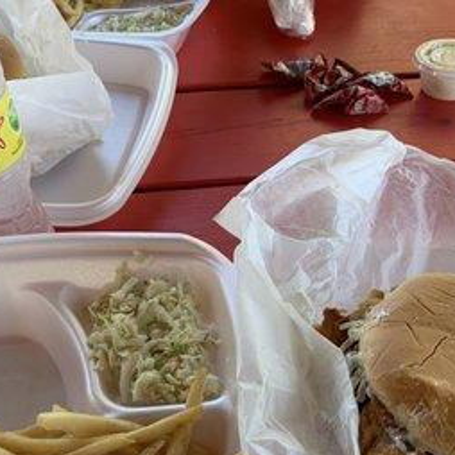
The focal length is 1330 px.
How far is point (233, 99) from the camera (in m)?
0.929
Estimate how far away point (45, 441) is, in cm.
67.5
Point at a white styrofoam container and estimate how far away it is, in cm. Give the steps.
Pixel: (122, 137)
Edge pixels: (72, 224), (153, 43)
Apparent span = sqrt((153 - 72)^2 + (224 - 43)^2) = 198 px
True span ≈ 13.0 cm
Depth = focal length * true span / apparent span = 1330 * 13.0 / 198 = 87.3 cm
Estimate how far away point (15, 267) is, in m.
0.755
